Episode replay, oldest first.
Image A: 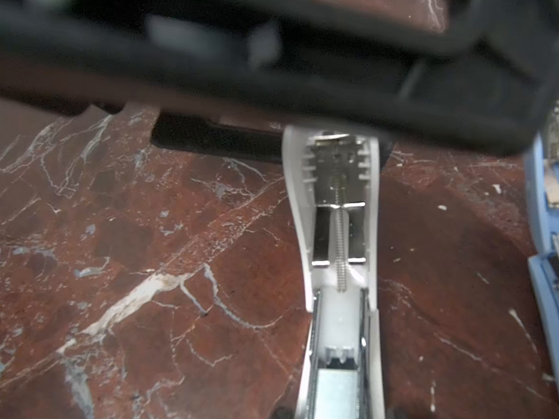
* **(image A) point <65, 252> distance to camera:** 17.6 centimeters.
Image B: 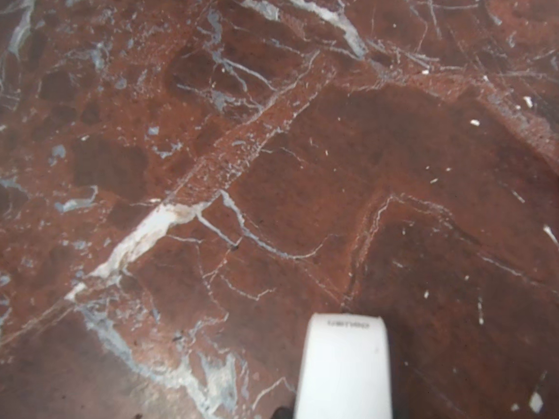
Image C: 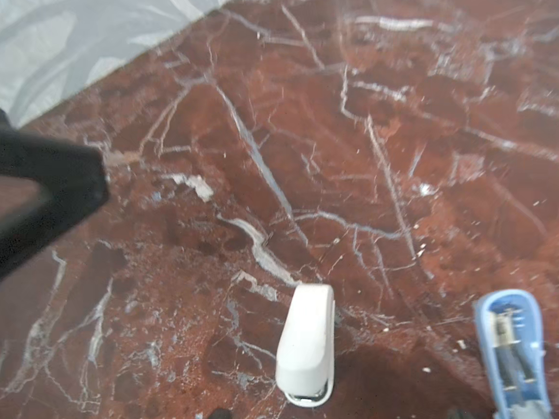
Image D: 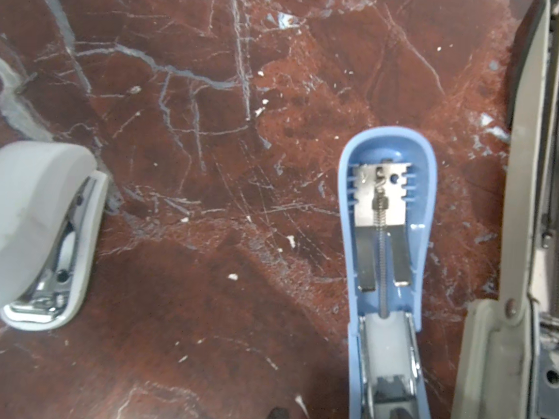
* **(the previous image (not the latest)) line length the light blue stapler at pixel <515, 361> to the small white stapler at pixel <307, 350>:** 10.5 centimeters.
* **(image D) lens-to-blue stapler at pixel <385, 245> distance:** 10.0 centimeters.
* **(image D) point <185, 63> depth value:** 17.3 centimeters.
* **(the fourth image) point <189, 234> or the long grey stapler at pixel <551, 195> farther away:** Point <189, 234>.
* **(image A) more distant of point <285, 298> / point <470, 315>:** Point <285, 298>.
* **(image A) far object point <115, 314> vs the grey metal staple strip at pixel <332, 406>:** Point <115, 314>.
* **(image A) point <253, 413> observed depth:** 10.5 centimeters.
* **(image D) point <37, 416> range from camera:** 12.2 centimeters.
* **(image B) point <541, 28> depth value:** 13.9 centimeters.
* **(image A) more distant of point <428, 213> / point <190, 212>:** Point <190, 212>.
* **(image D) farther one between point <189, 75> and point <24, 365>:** Point <189, 75>.
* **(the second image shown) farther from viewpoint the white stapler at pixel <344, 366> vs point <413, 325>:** Point <413, 325>.
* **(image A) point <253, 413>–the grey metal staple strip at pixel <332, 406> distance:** 3.3 centimeters.
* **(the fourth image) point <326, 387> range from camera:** 10.9 centimeters.
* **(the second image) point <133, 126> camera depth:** 15.1 centimeters.
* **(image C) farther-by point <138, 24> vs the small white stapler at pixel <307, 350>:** 33.0 centimeters.
